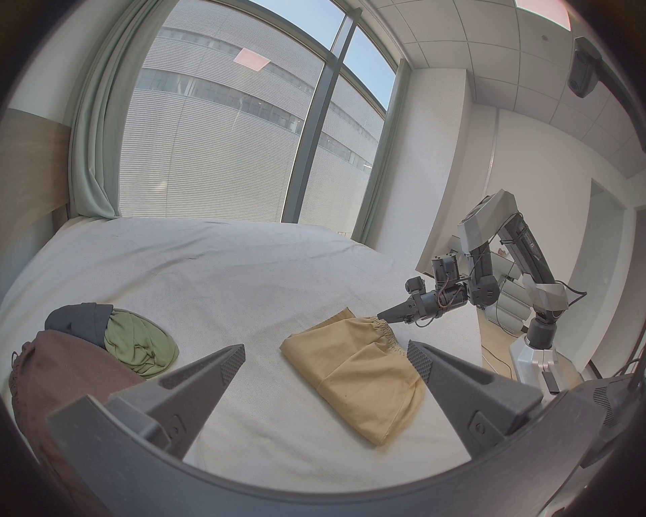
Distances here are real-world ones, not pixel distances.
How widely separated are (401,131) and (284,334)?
94.94 inches

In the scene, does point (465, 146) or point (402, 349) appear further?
point (465, 146)

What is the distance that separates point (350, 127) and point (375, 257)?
1.449 m

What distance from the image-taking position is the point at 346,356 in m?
0.288

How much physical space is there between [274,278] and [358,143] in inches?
74.50

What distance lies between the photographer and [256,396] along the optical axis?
20.7 cm

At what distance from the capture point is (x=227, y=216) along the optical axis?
1200 mm

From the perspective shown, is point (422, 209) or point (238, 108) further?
point (422, 209)

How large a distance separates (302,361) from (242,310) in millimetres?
185

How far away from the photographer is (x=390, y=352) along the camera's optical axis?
33.6 cm

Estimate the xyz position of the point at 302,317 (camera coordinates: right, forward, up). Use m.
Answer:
(-0.050, 0.407, -0.142)

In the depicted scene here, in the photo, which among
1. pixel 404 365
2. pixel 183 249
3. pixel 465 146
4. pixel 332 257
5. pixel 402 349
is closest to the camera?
pixel 404 365

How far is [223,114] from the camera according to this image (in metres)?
0.857

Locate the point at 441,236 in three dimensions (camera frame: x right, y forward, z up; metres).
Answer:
(1.652, 2.122, 0.311)

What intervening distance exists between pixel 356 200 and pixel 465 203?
1536mm

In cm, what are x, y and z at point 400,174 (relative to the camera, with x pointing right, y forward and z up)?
(91.5, 182.1, 98.5)

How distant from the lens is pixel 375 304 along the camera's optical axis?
55.6 cm

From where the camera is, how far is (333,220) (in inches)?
77.41

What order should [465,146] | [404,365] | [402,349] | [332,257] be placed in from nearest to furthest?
[404,365] < [402,349] < [332,257] < [465,146]

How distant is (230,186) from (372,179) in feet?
5.021

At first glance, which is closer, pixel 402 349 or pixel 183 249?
pixel 402 349

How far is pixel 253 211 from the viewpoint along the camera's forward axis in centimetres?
134.5

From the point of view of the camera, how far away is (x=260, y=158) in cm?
118.8
